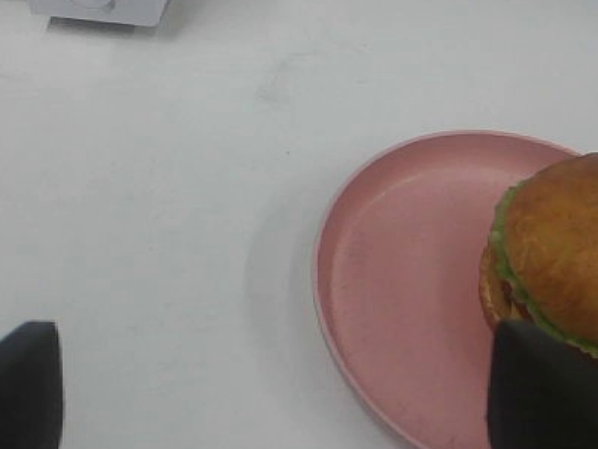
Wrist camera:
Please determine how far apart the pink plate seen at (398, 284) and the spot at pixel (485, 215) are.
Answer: ~72 millimetres.
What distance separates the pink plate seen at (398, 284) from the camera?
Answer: ~404 millimetres.
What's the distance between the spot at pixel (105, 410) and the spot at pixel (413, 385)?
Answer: ~149 millimetres.
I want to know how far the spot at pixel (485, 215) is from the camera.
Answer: ~434 millimetres.
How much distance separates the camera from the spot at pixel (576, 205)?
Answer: ~329 millimetres.
